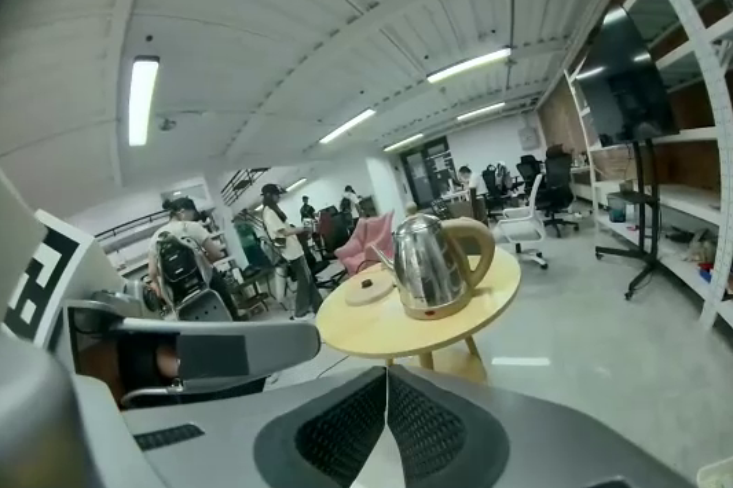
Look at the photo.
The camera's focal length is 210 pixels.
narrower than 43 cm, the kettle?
Yes.
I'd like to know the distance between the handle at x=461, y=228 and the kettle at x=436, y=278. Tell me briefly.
10.5 cm
